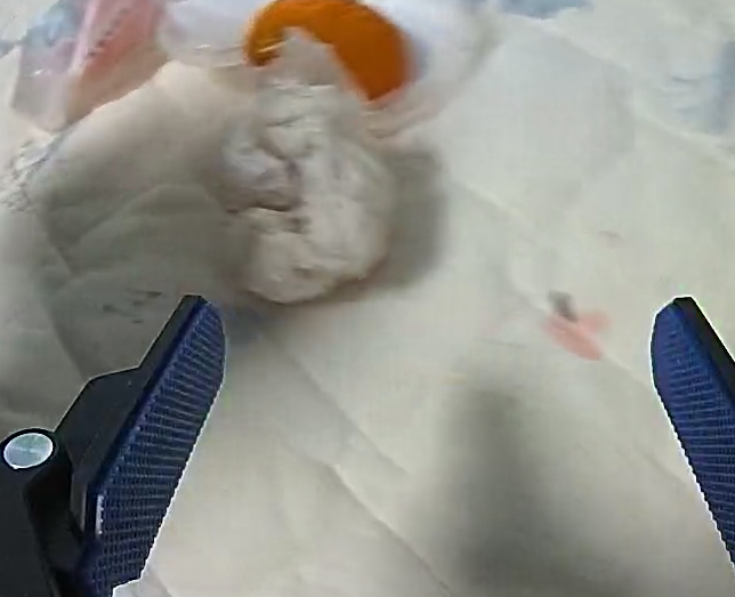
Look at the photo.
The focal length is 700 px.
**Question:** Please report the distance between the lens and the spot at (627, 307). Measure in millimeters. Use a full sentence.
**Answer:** In camera coordinates, the spot at (627, 307) has a depth of 192 mm.

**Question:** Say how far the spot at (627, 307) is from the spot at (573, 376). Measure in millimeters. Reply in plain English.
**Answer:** Straight-line distance, the spot at (627, 307) to the spot at (573, 376): 26 mm.

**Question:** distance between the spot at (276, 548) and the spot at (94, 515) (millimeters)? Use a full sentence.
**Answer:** The distance from the spot at (276, 548) to the spot at (94, 515) is 116 mm.

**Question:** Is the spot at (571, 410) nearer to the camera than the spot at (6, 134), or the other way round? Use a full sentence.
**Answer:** For the spot at (6, 134) versus the spot at (571, 410), closer to the camera is the spot at (571, 410).

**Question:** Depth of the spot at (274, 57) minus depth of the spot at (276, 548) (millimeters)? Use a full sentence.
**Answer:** The depth gap between the spot at (276, 548) and the farther spot at (274, 57) is 56 mm.

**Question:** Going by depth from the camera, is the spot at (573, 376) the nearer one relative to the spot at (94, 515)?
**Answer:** no

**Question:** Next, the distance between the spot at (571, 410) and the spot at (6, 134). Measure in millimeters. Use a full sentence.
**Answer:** The straight-line distance between the spot at (571, 410) and the spot at (6, 134) is 295 mm.

